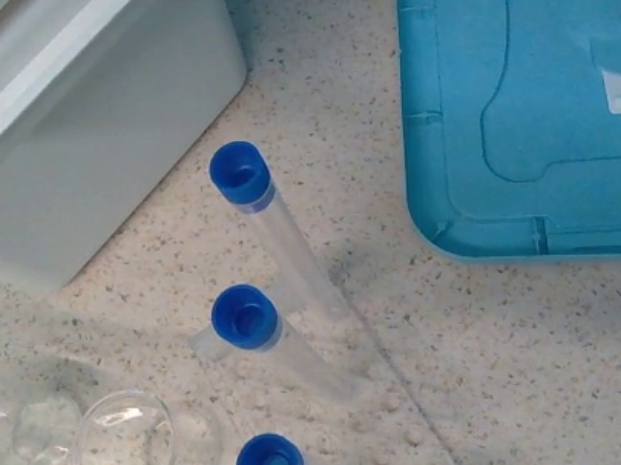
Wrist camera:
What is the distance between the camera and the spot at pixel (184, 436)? 31 centimetres
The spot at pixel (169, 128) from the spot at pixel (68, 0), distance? 11 centimetres
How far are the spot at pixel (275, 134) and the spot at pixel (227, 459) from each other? 19 centimetres
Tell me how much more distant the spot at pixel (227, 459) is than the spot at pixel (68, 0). 7 centimetres
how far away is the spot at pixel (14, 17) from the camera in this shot 22 centimetres
